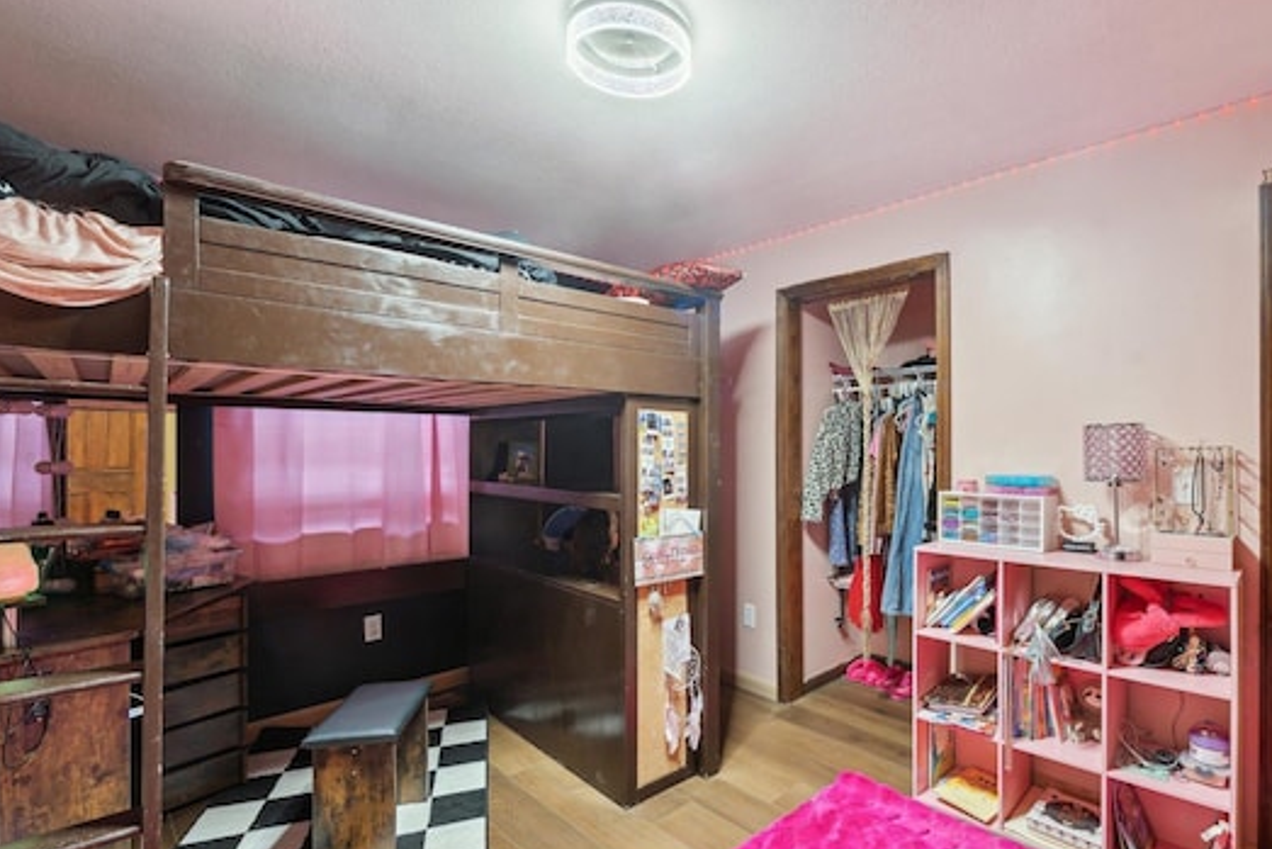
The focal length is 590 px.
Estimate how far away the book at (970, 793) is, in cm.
226.4
